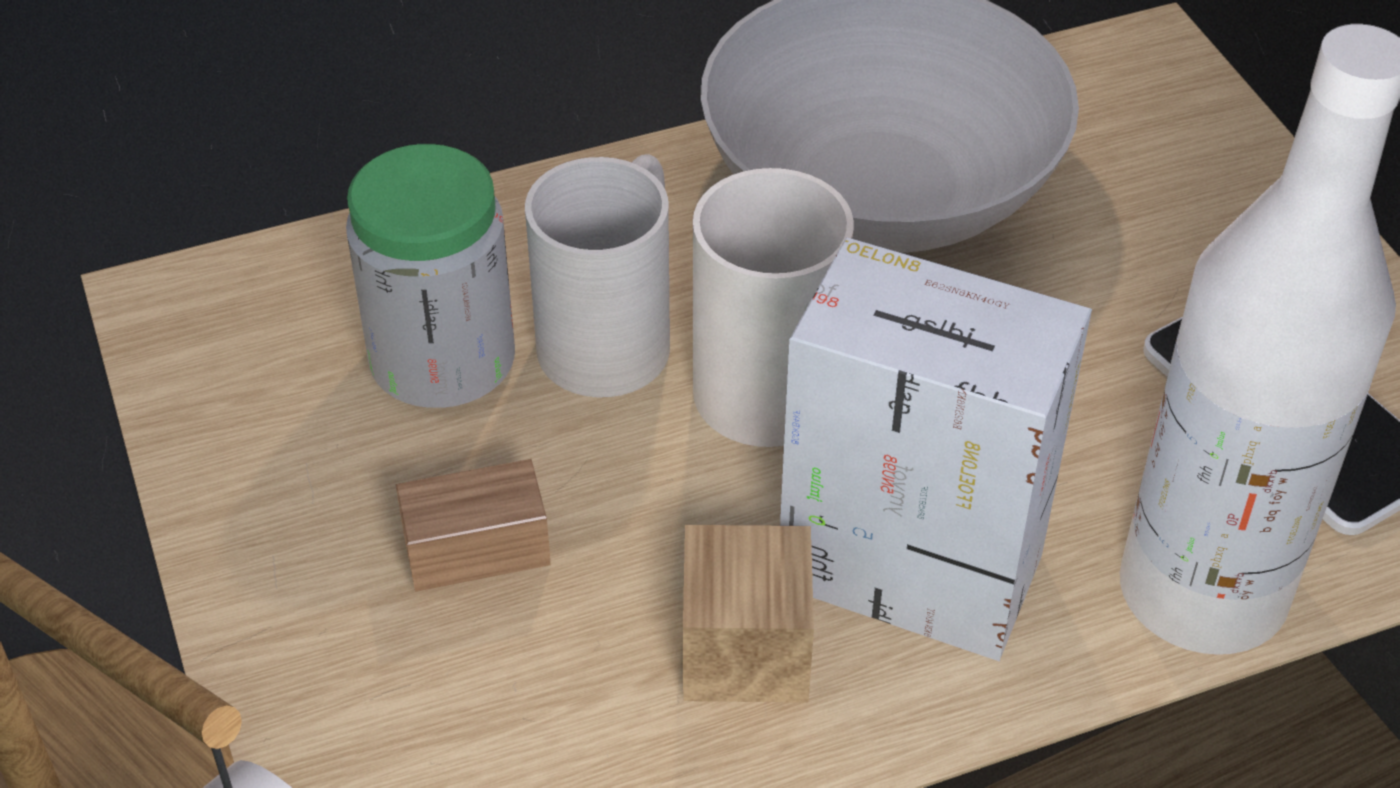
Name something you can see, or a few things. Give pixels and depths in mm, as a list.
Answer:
- box [927,441]: 819 mm
- mug [600,291]: 951 mm

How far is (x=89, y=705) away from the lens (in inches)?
34.19

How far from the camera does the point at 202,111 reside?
115.1 cm

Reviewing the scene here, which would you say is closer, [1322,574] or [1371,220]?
[1371,220]

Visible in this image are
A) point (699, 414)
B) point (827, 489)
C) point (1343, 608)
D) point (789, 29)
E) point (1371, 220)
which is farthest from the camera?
point (789, 29)

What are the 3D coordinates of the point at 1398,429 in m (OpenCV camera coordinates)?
(0.331, 0.017, 0.981)

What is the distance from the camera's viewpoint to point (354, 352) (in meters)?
1.025

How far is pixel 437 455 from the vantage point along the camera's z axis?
0.980 meters

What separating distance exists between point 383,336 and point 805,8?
315mm

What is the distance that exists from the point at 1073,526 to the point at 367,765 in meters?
0.336

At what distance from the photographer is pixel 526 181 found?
3.640ft

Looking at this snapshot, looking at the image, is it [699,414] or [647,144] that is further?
[647,144]

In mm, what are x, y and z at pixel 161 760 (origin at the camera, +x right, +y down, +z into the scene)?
(-221, 150, 850)

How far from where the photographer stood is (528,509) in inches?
35.92

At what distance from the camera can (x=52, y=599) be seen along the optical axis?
2.080 ft

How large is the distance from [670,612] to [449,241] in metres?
0.192

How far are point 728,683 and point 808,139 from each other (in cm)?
36.2

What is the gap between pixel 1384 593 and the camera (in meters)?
0.927
